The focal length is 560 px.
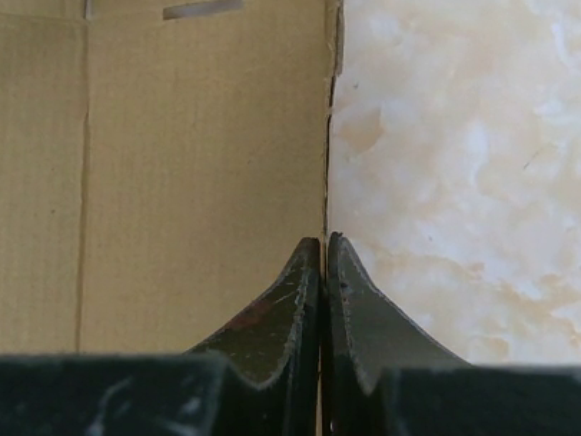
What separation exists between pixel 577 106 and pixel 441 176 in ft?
0.26

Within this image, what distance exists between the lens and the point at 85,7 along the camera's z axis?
0.19 m

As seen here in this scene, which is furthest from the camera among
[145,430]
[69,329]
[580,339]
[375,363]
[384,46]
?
[580,339]

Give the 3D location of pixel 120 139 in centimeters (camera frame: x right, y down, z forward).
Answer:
(-5.7, -2.7, 19.3)

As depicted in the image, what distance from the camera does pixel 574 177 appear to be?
24.9cm

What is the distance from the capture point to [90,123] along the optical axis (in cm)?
19.3

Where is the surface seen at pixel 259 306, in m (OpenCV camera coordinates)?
(-0.005, 0.015, 0.099)

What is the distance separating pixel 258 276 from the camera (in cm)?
19.4

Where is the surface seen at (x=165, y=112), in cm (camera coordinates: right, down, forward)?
(-4.2, -3.6, 19.3)

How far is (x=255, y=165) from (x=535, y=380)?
0.17m

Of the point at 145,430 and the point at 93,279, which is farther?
the point at 93,279

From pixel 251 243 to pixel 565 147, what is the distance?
156 millimetres

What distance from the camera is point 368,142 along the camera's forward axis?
0.742 ft

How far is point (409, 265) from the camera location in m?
0.23

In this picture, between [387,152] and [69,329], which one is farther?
[387,152]

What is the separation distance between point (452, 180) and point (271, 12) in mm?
103

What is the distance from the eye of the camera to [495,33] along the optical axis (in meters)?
0.24

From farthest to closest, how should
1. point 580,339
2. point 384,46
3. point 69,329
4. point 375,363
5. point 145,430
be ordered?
point 580,339 > point 384,46 > point 69,329 > point 375,363 > point 145,430

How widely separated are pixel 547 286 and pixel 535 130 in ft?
0.23

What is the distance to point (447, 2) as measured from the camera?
231 millimetres

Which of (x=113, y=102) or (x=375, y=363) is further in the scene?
(x=113, y=102)

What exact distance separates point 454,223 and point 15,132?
0.557 feet

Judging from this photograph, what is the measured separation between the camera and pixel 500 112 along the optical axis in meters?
0.24
